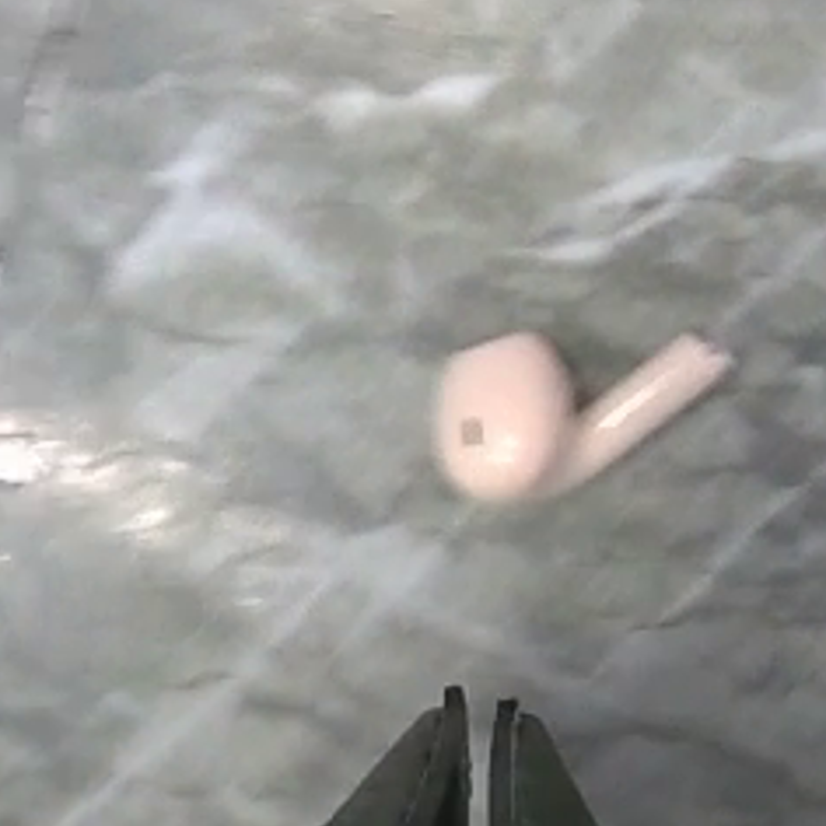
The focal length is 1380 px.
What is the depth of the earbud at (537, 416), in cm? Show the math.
Physical size: about 2.6 cm
Edges: (435, 416), (677, 416)
Size in the image = 677 - 435 = 242 px
Depth = focal length * physical size / size in the image = 1380 * 2.6 / 242 = 14.8 cm
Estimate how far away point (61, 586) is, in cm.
16.1
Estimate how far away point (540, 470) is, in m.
0.149
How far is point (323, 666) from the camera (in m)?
0.161
